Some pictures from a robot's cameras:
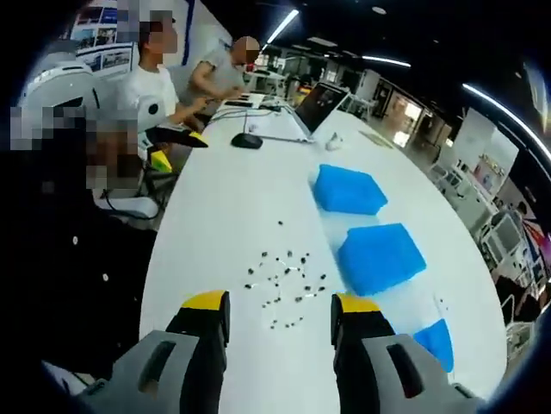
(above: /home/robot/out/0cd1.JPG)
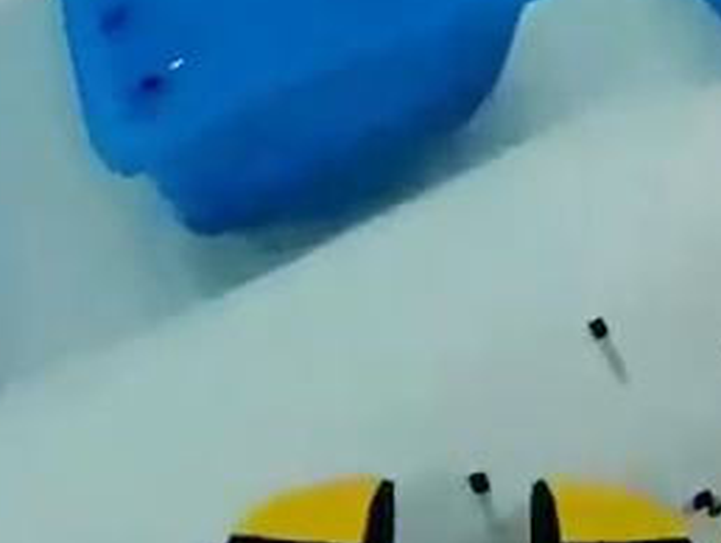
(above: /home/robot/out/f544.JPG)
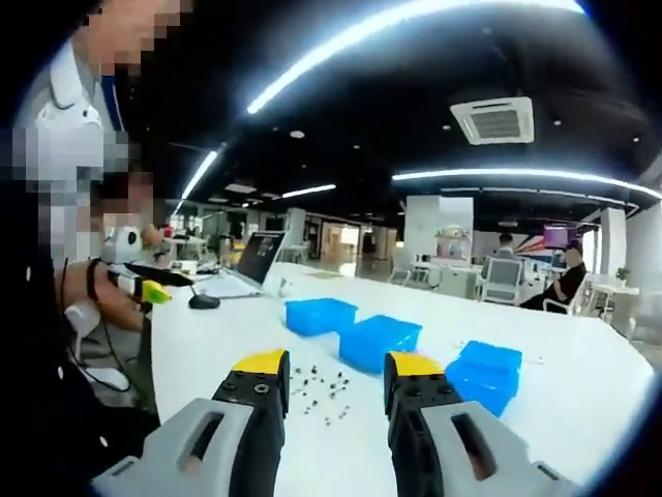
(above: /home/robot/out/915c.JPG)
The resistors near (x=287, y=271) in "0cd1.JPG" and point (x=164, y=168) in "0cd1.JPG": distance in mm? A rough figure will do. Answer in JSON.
{"value_mm": 256}

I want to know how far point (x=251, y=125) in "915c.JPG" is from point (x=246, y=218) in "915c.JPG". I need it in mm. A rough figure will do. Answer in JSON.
{"value_mm": 2765}

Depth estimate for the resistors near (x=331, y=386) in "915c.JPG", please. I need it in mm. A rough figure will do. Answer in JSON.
{"value_mm": 289}

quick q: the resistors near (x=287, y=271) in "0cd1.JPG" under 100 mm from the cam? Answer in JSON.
{"value": false}

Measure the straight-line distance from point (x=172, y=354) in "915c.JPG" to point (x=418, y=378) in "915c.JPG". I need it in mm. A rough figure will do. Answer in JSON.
{"value_mm": 401}

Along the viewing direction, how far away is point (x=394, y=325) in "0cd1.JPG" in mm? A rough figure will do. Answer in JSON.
{"value_mm": 223}

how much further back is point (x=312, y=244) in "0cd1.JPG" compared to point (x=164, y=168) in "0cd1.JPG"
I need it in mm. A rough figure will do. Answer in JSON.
{"value_mm": 81}

